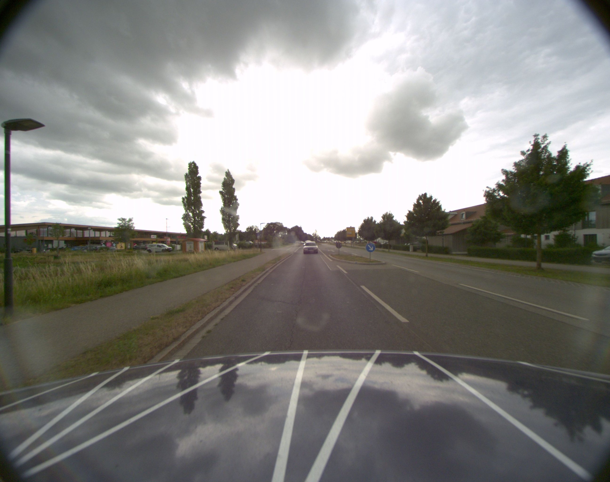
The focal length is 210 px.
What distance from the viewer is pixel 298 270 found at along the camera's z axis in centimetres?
1206

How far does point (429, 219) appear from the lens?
77.0ft

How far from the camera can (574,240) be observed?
26581 millimetres

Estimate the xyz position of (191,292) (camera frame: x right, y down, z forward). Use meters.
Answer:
(-3.88, 1.66, 7.27)

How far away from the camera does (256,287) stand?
7.82 meters

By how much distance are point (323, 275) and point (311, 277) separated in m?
0.62

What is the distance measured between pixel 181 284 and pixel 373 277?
792 cm

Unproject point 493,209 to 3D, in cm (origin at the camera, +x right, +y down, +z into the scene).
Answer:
(1113, -200, 1275)

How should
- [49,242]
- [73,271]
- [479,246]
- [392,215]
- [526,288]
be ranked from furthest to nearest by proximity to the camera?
[49,242], [392,215], [479,246], [73,271], [526,288]

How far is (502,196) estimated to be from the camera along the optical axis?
13.4 meters

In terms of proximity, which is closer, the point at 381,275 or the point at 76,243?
the point at 381,275

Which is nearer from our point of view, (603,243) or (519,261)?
(519,261)

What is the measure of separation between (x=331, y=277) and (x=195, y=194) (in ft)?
130

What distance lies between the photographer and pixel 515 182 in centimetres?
1220

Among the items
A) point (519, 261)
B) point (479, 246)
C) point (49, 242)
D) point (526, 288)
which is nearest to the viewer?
point (526, 288)

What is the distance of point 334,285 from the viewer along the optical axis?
7.81m

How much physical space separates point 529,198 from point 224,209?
39.2m

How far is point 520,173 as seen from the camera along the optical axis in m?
11.5

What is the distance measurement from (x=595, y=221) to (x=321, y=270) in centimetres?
3725

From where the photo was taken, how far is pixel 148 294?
7.17 meters

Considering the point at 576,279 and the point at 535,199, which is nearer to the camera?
the point at 576,279

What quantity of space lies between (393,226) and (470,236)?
9.88 metres

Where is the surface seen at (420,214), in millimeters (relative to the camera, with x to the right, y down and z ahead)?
(12160, -3067, 22769)
